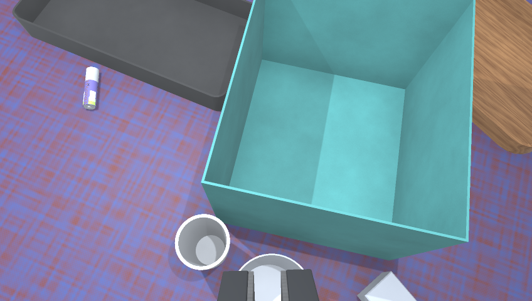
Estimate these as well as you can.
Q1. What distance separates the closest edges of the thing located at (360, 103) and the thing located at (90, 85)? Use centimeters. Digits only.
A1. 17.2

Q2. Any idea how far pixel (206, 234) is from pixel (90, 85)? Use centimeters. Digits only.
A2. 22.3

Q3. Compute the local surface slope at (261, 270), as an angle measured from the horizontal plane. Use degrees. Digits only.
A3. 0

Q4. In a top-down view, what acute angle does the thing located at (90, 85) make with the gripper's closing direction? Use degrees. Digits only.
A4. 87

